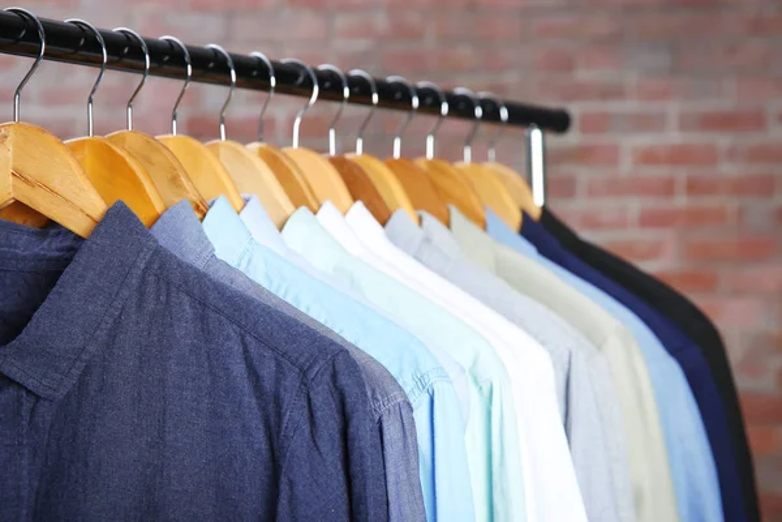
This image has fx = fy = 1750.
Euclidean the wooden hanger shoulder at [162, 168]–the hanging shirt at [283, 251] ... 0.11 m
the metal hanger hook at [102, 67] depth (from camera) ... 1.24 m
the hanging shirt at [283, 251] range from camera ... 1.26 m
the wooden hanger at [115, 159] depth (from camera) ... 1.24 m
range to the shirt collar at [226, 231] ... 1.23 m
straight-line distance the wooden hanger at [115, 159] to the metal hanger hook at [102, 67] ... 0.07 m
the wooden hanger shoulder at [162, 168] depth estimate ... 1.26 m
